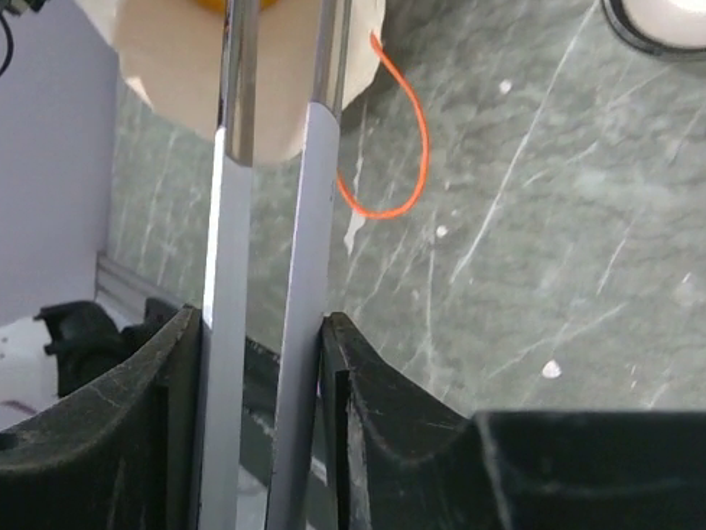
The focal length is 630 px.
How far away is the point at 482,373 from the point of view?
0.384 meters

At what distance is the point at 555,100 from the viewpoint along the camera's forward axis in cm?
34.3

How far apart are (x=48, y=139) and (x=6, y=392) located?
406 mm

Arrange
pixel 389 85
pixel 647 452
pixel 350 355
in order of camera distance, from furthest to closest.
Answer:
pixel 389 85
pixel 350 355
pixel 647 452

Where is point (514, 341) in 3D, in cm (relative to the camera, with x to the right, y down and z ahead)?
(9.0, 4.3, 36.7)

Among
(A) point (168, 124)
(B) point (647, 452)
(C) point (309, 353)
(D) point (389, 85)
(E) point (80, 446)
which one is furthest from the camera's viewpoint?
(A) point (168, 124)

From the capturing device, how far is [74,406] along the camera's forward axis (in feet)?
0.272

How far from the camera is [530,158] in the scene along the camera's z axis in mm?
355

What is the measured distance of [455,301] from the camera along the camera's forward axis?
0.398 m

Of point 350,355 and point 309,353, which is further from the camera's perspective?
point 309,353

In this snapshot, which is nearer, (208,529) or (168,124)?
(208,529)

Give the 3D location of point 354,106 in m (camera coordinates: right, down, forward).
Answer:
(0.000, -0.117, 0.461)

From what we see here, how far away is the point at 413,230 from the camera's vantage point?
0.422 metres

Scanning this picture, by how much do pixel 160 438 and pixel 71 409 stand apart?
1.3cm

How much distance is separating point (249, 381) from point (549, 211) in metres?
0.331

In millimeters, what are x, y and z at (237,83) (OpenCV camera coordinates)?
(-27, -42, 141)

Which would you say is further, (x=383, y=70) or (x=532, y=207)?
(x=383, y=70)

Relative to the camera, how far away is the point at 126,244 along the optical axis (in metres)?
0.800

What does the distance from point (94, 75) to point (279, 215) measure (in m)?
0.457

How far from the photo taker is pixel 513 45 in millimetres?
360

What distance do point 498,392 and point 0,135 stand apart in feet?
2.285

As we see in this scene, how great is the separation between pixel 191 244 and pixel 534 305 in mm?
411

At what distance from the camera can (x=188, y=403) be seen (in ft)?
0.359
